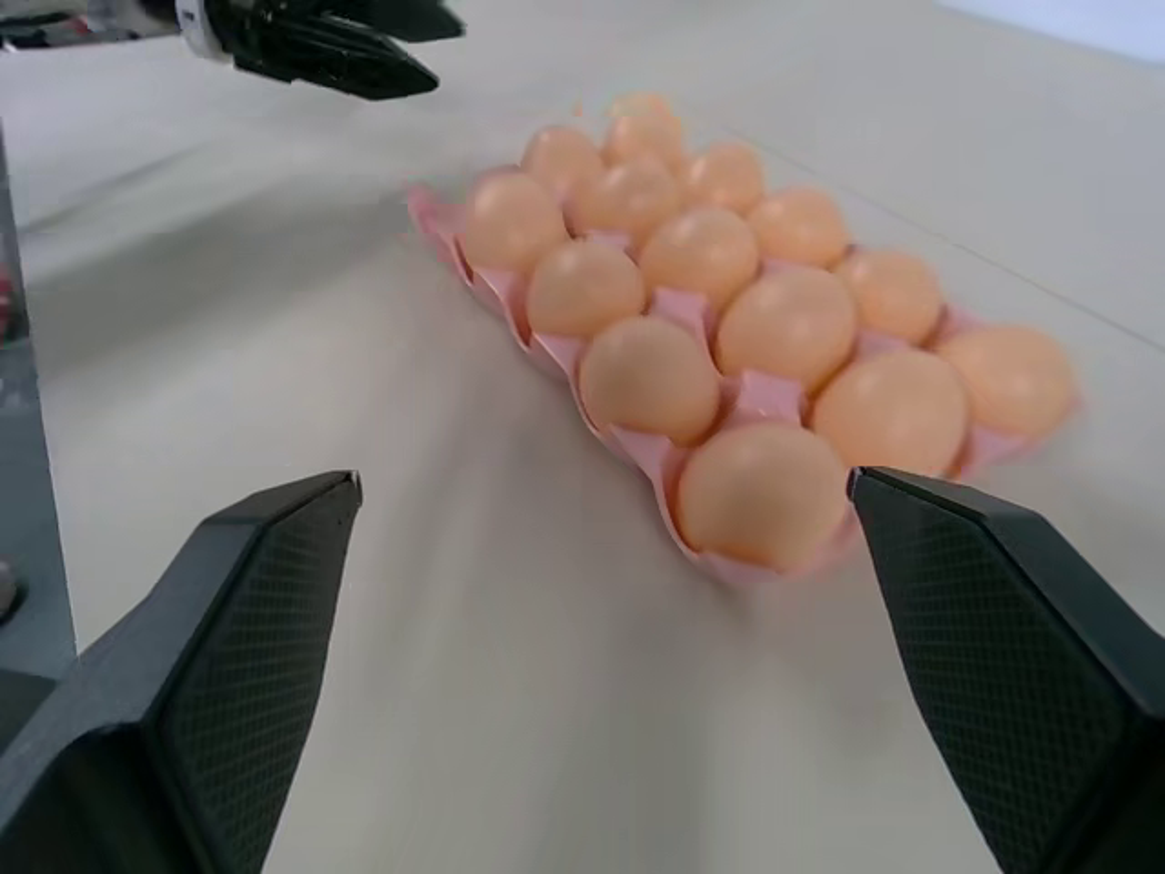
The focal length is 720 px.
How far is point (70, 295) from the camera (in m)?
0.304
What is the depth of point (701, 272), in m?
0.236
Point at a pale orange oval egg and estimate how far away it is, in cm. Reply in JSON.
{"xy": [761, 487], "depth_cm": 17.3}
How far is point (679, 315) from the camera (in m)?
0.228
